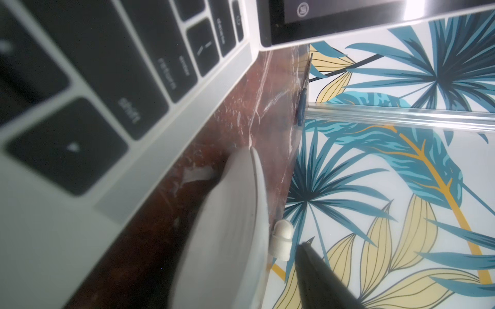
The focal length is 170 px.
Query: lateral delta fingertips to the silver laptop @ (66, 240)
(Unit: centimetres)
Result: 4.2 cm left
